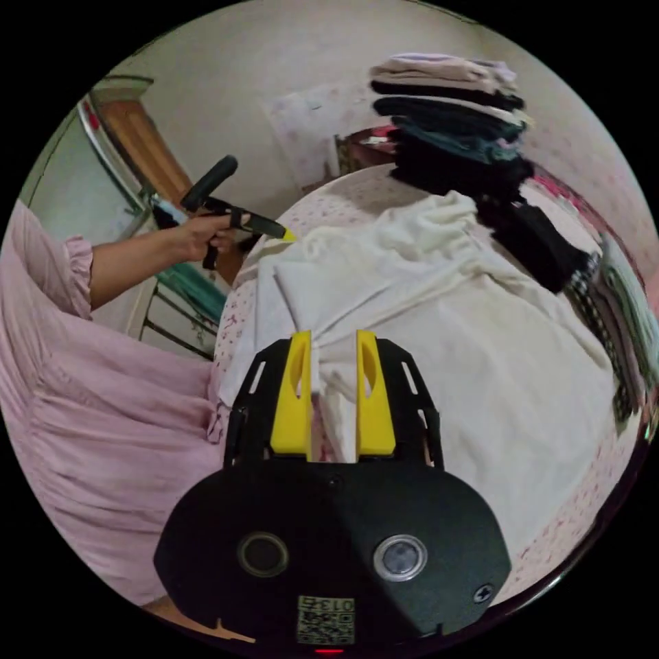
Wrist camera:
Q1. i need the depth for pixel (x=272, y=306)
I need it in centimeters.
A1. 37.8 cm

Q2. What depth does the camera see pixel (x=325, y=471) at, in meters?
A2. 0.048 m

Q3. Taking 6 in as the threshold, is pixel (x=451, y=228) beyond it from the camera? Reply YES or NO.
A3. YES

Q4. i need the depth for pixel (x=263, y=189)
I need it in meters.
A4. 1.655 m

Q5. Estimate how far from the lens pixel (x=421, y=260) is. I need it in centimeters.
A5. 36.3 cm

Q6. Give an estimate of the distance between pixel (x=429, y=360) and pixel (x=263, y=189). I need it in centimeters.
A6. 228.5 cm

